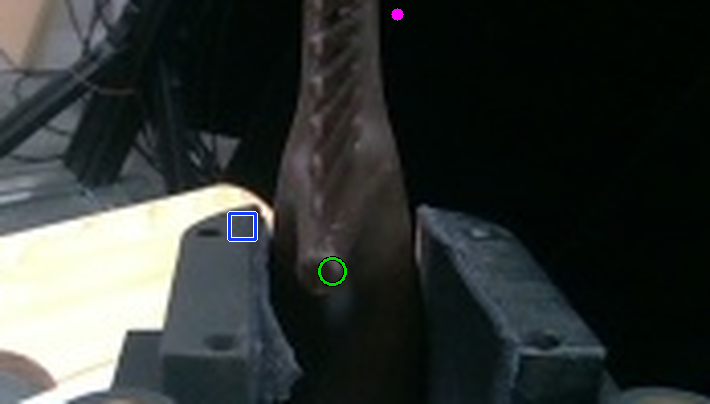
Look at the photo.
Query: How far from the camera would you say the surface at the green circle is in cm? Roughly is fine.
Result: about 9 cm
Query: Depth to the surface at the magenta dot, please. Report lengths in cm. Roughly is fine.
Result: about 124 cm
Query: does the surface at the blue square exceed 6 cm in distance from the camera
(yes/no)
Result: yes
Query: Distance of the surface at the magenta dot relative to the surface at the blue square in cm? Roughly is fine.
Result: about 117 cm
